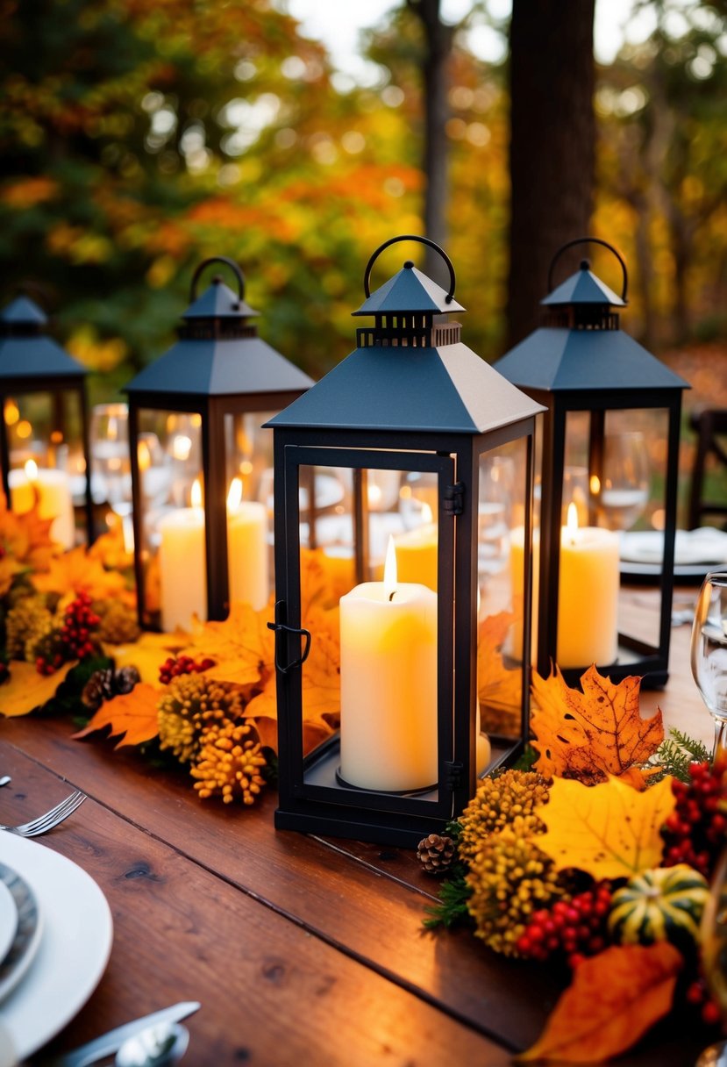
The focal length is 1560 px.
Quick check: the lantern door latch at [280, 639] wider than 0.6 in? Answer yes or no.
Yes
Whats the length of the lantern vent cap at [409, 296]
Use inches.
3.3 in
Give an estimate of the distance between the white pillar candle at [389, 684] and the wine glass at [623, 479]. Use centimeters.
50.5 cm
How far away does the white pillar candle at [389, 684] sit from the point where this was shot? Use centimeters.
120.6 cm
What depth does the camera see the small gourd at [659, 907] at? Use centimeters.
99.0 cm
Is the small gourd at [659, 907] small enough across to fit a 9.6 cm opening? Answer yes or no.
Yes
